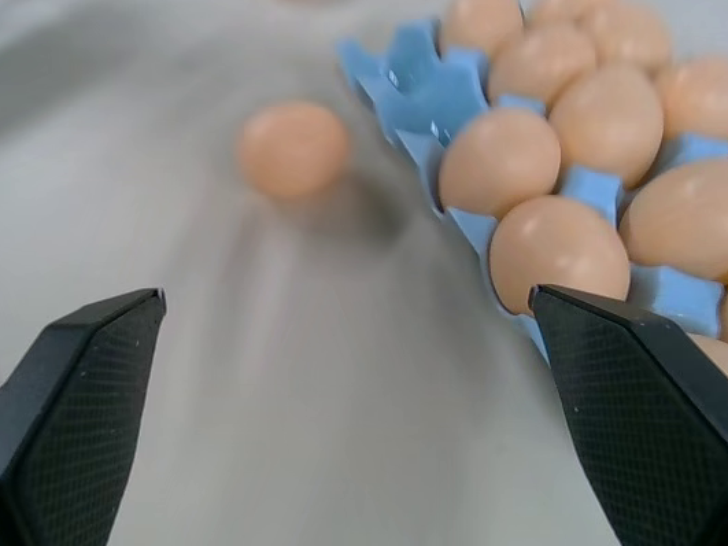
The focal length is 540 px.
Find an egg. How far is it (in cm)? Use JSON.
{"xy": [553, 239], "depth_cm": 16.7}
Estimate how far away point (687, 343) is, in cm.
7.0
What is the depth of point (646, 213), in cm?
18.3
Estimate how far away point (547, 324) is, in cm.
10.0
